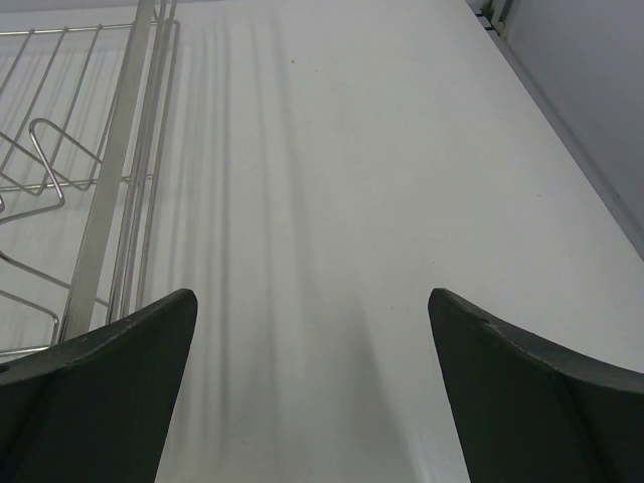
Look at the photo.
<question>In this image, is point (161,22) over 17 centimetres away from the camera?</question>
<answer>Yep</answer>
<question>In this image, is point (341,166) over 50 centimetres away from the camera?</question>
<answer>Nope</answer>
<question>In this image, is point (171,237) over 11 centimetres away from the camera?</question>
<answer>Yep</answer>
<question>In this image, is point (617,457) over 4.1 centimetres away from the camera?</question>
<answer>Yep</answer>
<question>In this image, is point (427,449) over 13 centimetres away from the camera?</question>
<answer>Yep</answer>
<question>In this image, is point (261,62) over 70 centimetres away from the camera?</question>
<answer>Nope</answer>
